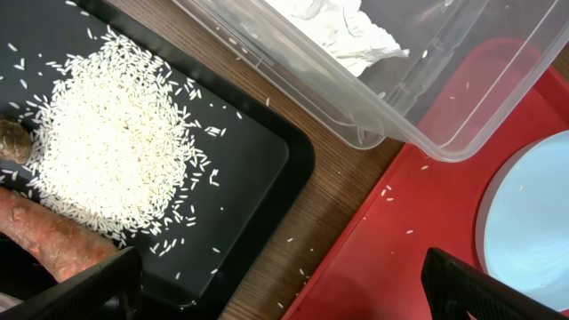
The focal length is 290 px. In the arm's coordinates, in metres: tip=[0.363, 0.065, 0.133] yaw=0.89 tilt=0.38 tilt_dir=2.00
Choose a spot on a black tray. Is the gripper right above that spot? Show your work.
Black tray: at (261, 155)
Spot straight below the gripper: (252, 181)
Gap right in the picture: about 0.007 m
Gap up in the picture: about 0.021 m
Picture right, in the arm's axes = (cos(yaw), sin(yaw)) = (cos(0.89), sin(0.89)) = (0.629, 0.777)
Picture up, in the arm's axes = (-sin(yaw), cos(yaw)) = (-0.777, 0.629)
Move = gap right * picture right + gap up * picture up = 0.007 * (0.629, 0.777) + 0.021 * (-0.777, 0.629) = (-0.012, 0.019) m
New position = tip + move = (0.363, 0.065) + (-0.012, 0.019) = (0.351, 0.084) m
Length of the move = sqrt((-0.012)^2 + 0.019^2) = 0.022 m
Lined up (within 0.02 m)? 0.022 >= 0.02, so no
